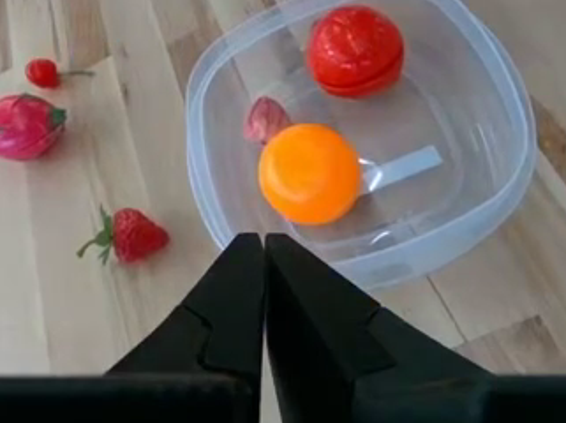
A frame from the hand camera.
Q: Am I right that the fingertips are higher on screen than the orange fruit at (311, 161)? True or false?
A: false
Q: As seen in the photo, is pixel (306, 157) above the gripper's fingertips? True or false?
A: true
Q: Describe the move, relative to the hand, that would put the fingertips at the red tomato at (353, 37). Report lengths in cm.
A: right by 6.2, then up by 1.4, then forward by 21.8
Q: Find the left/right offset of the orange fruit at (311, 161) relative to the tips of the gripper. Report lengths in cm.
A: right by 3.5
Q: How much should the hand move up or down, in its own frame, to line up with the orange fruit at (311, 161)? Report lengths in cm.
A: down by 4.2
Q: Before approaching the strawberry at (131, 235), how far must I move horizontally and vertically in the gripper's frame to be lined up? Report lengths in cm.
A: left by 6.4, then down by 10.1
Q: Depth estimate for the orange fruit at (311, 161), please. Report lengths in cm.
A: 28.9
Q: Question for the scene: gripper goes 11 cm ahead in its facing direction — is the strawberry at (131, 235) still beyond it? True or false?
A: true
